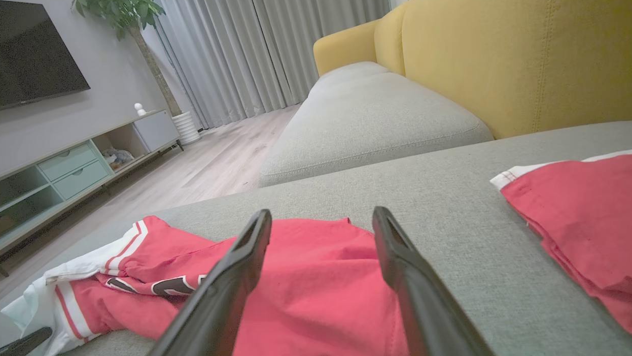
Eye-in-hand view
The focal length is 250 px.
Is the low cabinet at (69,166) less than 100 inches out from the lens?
Yes.
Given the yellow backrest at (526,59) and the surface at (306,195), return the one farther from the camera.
yellow backrest at (526,59)
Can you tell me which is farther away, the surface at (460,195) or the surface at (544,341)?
surface at (460,195)
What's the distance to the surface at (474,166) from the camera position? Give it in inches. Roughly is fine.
12
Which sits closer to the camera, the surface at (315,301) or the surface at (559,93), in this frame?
surface at (315,301)
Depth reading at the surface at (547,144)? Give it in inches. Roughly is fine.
12
